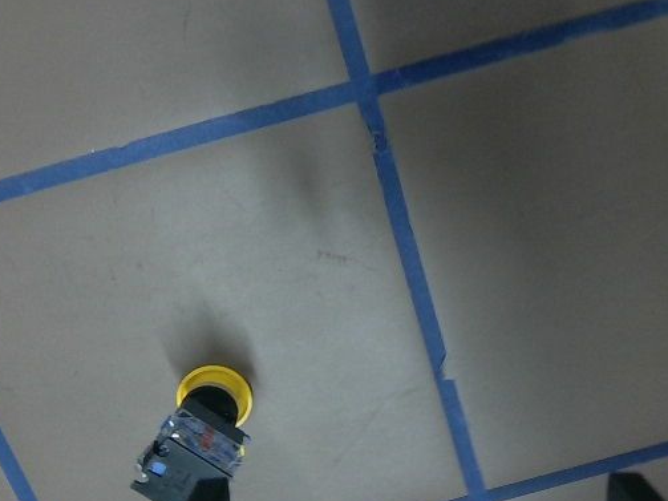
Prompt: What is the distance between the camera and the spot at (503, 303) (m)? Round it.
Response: The camera is 0.30 metres from the spot at (503, 303).

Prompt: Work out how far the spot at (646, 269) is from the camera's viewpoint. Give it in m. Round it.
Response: Roughly 0.30 metres.

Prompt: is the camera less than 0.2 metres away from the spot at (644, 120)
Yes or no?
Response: no

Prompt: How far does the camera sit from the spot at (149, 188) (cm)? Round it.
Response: About 28 centimetres.

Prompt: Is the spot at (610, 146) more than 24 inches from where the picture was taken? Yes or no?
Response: no

